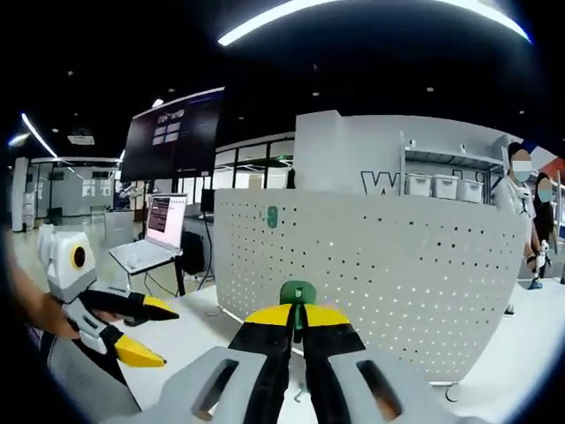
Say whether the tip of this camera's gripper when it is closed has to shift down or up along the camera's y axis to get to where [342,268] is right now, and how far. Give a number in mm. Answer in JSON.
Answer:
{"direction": "down", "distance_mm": 35}

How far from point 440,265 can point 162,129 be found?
37.80 inches

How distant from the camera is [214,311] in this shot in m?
0.493

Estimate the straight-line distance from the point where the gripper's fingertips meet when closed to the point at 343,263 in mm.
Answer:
190

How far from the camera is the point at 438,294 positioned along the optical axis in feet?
0.696

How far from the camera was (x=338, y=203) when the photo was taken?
11.95 inches

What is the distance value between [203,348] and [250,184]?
4.229 metres

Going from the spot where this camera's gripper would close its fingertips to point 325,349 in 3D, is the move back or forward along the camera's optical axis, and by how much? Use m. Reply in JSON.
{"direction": "back", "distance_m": 0.069}

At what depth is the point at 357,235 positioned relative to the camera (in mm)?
288

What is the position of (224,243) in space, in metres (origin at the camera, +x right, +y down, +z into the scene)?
(-0.184, 0.072, 0.471)

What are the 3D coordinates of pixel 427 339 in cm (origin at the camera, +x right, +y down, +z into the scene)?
(23.8, 22.0, 21.2)

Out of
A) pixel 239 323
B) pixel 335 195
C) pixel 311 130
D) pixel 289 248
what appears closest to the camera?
pixel 335 195

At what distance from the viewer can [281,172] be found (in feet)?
12.890

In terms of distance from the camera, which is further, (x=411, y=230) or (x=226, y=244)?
(x=226, y=244)

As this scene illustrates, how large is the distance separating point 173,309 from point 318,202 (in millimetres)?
540

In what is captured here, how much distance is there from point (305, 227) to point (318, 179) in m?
2.586

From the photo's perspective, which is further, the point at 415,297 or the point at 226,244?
the point at 226,244

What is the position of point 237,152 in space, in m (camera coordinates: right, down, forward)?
(-1.453, -1.640, 4.451)

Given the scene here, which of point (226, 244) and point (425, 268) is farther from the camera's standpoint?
point (226, 244)

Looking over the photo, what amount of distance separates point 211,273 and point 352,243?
96.81 inches

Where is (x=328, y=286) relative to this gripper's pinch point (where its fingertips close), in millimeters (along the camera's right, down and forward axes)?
(52, 72, 189)

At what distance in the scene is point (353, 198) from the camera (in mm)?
289

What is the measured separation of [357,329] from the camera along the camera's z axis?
11.27 inches

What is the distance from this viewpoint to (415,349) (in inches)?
8.74

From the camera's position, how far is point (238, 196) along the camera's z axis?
43.3 centimetres

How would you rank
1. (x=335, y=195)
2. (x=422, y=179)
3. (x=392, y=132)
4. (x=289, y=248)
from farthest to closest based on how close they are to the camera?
(x=392, y=132)
(x=422, y=179)
(x=289, y=248)
(x=335, y=195)

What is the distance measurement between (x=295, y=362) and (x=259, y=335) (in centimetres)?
37.9
